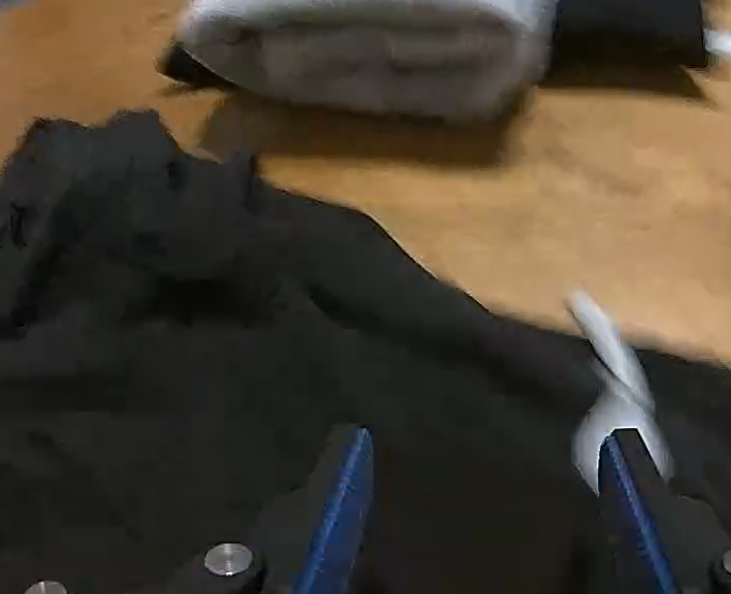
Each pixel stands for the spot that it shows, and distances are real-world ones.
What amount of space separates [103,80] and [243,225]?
0.993 feet

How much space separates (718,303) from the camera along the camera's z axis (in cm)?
23.1

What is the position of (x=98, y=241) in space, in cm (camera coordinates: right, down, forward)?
(-12.1, -2.4, 27.1)

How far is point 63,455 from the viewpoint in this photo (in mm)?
224

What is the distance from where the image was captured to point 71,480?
0.218 meters

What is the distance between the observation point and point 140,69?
46.1 cm

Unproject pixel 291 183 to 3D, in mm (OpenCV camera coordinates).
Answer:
(-40, -59, 333)

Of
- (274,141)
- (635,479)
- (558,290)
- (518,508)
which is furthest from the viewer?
(274,141)

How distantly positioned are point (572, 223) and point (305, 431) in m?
0.149

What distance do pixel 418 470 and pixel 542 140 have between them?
7.40 inches

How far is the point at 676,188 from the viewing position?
0.270 metres

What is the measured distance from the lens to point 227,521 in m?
0.203

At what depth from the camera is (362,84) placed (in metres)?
0.316

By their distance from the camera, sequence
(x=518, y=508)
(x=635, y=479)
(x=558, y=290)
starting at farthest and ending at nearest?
(x=558, y=290) → (x=518, y=508) → (x=635, y=479)

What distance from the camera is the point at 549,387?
7.78 inches

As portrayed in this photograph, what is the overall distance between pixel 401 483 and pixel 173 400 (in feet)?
0.314

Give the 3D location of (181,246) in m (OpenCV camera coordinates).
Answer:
(-0.076, -0.020, 0.257)

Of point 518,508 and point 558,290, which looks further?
point 558,290

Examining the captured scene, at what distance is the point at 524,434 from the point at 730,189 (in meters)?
0.168

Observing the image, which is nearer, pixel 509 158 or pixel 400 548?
pixel 400 548

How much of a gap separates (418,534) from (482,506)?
2.1 centimetres

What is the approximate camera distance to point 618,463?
0.105 metres
